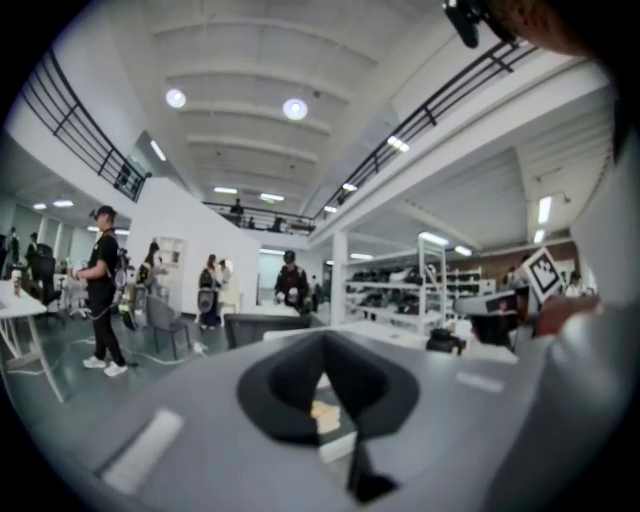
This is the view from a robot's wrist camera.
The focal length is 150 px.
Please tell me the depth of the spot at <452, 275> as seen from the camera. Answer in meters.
Approx. 5.095 meters
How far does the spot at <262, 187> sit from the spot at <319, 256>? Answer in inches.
Approx. 184.5 inches
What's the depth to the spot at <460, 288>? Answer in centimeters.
Approx. 476.6 centimeters
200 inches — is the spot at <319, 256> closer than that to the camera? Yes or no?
No
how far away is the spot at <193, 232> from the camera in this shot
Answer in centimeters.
Approx. 300.8 centimeters
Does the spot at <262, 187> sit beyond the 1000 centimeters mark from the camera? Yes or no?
No
